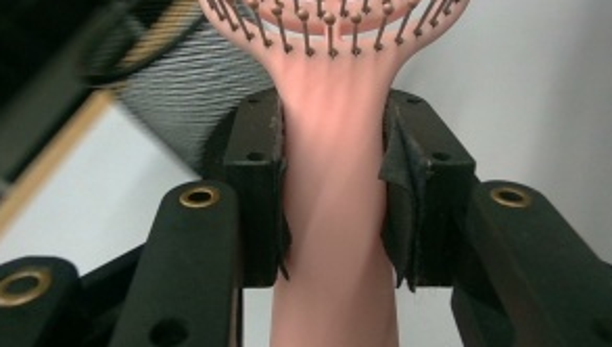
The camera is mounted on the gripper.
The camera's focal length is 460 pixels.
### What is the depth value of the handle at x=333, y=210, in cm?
9 centimetres

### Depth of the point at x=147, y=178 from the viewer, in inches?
12 inches

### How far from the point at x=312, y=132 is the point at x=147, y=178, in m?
0.25 metres

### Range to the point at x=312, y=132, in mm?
95 millimetres

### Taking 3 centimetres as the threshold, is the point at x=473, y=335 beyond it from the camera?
yes

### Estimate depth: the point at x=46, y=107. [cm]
156 centimetres

